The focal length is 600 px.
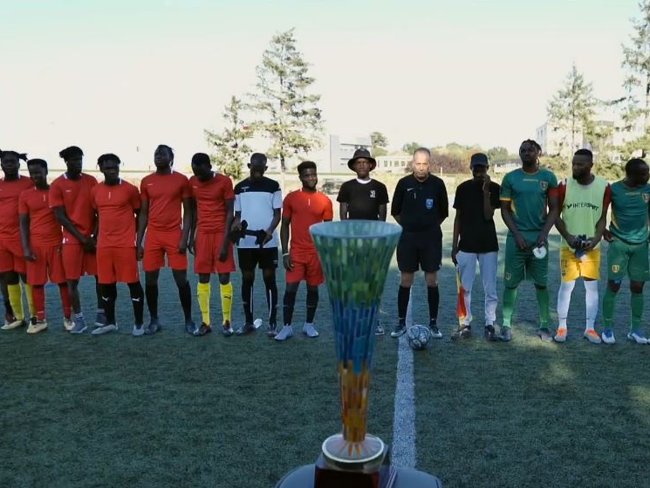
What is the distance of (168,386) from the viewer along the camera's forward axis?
477cm

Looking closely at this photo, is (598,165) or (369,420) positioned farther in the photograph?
(598,165)

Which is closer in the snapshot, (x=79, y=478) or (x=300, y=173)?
(x=79, y=478)

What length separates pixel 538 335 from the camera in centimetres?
600

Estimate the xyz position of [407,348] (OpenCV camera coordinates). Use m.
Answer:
(0.78, 0.98, 5.60)

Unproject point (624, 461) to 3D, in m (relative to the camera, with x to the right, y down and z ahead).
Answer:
(1.69, 1.23, 3.29)

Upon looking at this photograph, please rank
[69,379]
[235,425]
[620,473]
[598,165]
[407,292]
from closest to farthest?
[620,473]
[235,425]
[69,379]
[407,292]
[598,165]

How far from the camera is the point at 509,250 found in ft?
19.1

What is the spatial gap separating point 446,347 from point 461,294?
627 millimetres

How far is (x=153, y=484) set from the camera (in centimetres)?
322

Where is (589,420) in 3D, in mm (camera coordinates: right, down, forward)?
(1747, 1165, 3869)

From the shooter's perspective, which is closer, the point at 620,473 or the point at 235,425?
the point at 620,473

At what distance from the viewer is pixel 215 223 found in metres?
6.19

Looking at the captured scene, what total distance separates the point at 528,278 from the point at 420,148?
172 centimetres

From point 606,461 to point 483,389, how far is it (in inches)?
49.0

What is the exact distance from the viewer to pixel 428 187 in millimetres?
5804

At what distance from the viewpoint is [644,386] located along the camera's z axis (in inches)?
176

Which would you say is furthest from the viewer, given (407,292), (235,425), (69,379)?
(407,292)

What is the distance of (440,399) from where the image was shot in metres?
4.31

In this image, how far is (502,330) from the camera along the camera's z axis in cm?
594

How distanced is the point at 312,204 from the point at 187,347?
1.83 m

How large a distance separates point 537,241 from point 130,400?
3840mm

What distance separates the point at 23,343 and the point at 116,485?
11.4 feet
